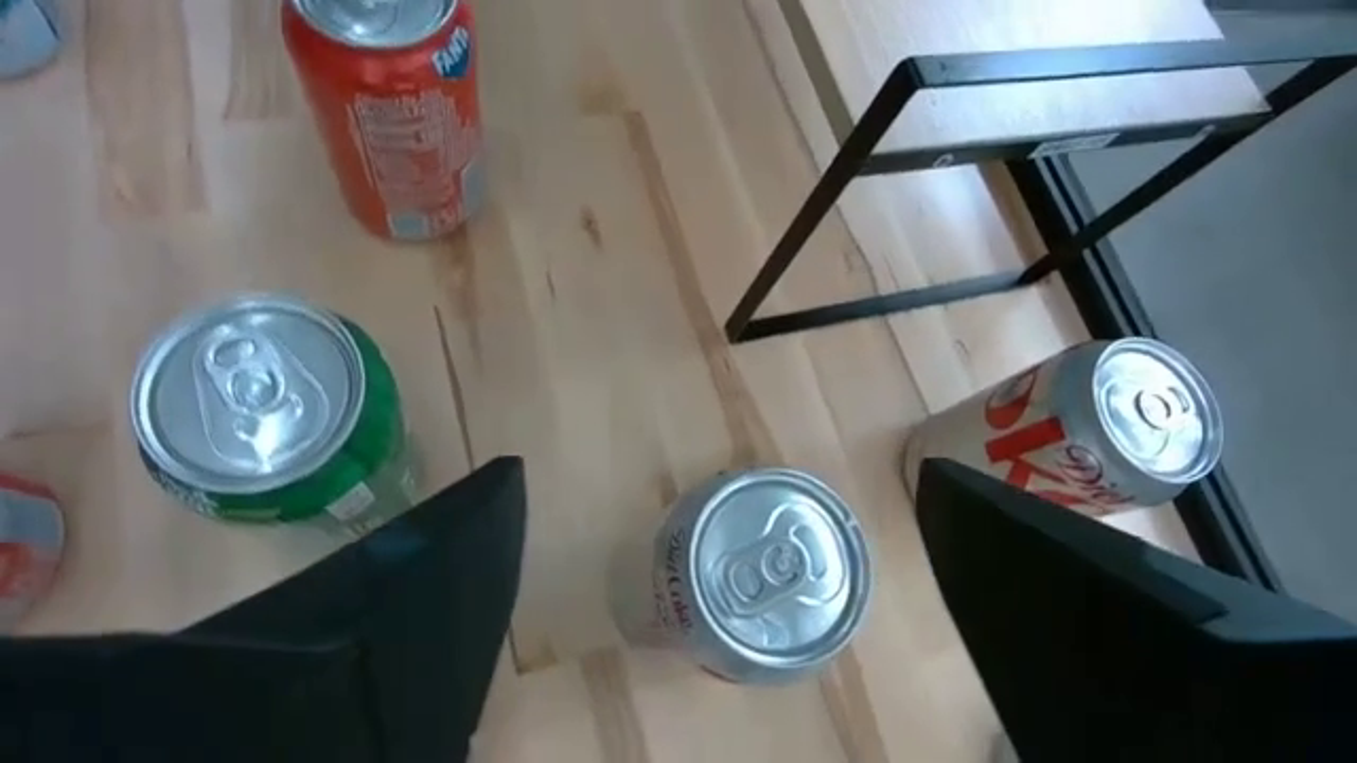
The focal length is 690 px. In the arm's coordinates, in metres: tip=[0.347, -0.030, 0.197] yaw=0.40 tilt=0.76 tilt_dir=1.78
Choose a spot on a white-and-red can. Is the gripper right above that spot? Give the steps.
White-and-red can: pixel (1114, 433)
Spot straight below the gripper: (651, 566)
Offset right in the picture ≈ 0.160 m
Offset up in the picture ≈ 0.046 m
Picture right, in the arm's axes = (cos(yaw), sin(yaw)) = (cos(0.40), sin(0.40)) = (0.921, 0.389)
Picture up, in the arm's axes = (-sin(yaw), cos(yaw)) = (-0.389, 0.921)
Move = offset right × picture right + offset up × picture up = 0.160 × (0.921, 0.389) + 0.046 × (-0.389, 0.921) = (0.129, 0.105) m
Goal = tip + move = (0.347, -0.030) + (0.129, 0.105) = (0.476, 0.075) m
Distance to move = √(0.129² + 0.105²) = 0.166 m
Lined up (within 0.02 m)? 0.166 ≥ 0.02, so no
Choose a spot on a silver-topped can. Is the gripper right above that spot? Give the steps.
Silver-topped can: pixel (753, 573)
Spot straight below the gripper: (651, 566)
Offset right in the picture ≈ 0.026 m
Offset up in the picture ≈ -0.002 m
Picture right, in the arm's axes = (cos(yaw), sin(yaw)) = (cos(0.40), sin(0.40)) = (0.921, 0.389)
Picture up, in the arm's axes = (-sin(yaw), cos(yaw)) = (-0.389, 0.921)
Move = offset right × picture right + offset up × picture up = 0.026 × (0.921, 0.389) + (-0.002) × (-0.389, 0.921) = (0.025, 0.008) m
Goal = tip + move = (0.347, -0.030) + (0.025, 0.008) = (0.372, -0.022) m
Distance to move = √(0.025² + 0.008²) = 0.026 m
Lined up (within 0.02 m)? 0.026 ≥ 0.02, so no
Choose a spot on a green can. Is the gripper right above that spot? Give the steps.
Green can: pixel (266, 414)
Spot straight below the gripper: (651, 566)
Offset right in the picture ≈ -0.102 m
Offset up in the picture ≈ 0.032 m
Picture right, in the arm's axes = (cos(yaw), sin(yaw)) = (cos(0.40), sin(0.40)) = (0.921, 0.389)
Picture up, in the arm's axes = (-sin(yaw), cos(yaw)) = (-0.389, 0.921)
Move = offset right × picture right + offset up × picture up = -0.102 × (0.921, 0.389) + 0.032 × (-0.389, 0.921) = (-0.106, -0.010) m
Goal = tip + move = (0.347, -0.030) + (-0.106, -0.010) = (0.241, -0.040) m
Distance to move = √((-0.106)² + (-0.010)²) = 0.106 m
Lined up (within 0.02 m)? 0.106 ≥ 0.02, so no
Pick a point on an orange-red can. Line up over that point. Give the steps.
Orange-red can: pixel (393, 107)
Spot straight below the gripper: (651, 566)
Offset right in the picture ≈ -0.094 m
Offset up in the picture ≈ 0.154 m
Picture right, in the arm's axes = (cos(yaw), sin(yaw)) = (cos(0.40), sin(0.40)) = (0.921, 0.389)
Picture up, in the arm's axes = (-sin(yaw), cos(yaw)) = (-0.389, 0.921)
Move = offset right × picture right + offset up × picture up = -0.094 × (0.921, 0.389) + 0.154 × (-0.389, 0.921) = (-0.146, 0.105) m
Goal = tip + move = (0.347, -0.030) + (-0.146, 0.105) = (0.201, 0.075) m
Distance to move = √((-0.146)² + 0.105²) = 0.180 m
Lined up before the move (within 0.02 m)? 0.180 ≥ 0.02, so no
